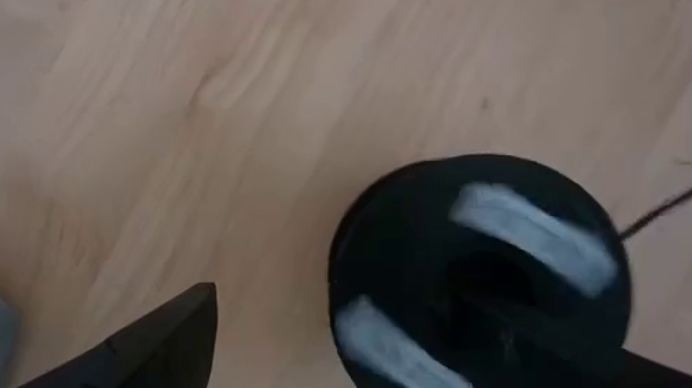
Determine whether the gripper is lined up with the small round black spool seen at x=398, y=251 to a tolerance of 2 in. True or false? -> True.
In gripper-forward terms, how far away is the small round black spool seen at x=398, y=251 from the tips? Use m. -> 0.012 m.
